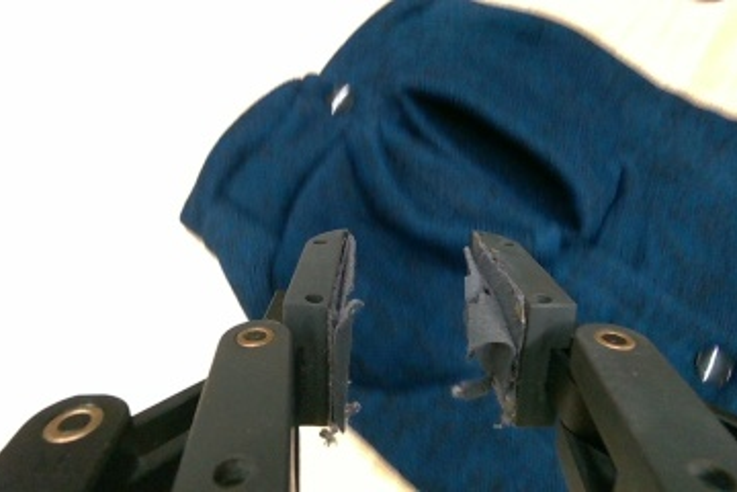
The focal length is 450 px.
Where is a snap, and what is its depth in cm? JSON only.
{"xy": [713, 361], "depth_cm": 16.2}
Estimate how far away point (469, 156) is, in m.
0.182
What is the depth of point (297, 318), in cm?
7.6
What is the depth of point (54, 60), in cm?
22.4
